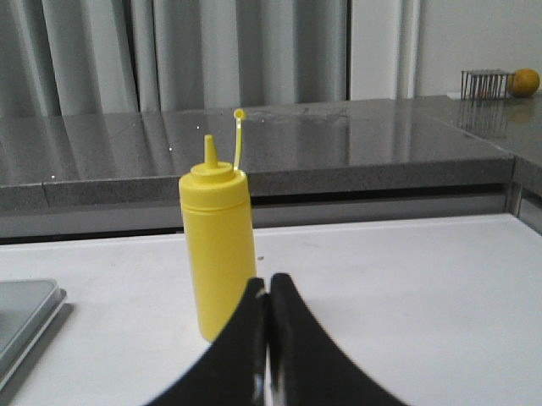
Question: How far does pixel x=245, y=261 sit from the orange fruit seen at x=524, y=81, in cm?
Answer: 97.1cm

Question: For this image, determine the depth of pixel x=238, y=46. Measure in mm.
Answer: 1144mm

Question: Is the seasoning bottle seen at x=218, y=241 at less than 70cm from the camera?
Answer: yes

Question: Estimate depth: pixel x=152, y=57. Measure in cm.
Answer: 114.4cm

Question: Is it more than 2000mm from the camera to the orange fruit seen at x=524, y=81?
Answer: no

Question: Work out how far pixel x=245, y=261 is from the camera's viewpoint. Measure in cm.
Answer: 38.2cm

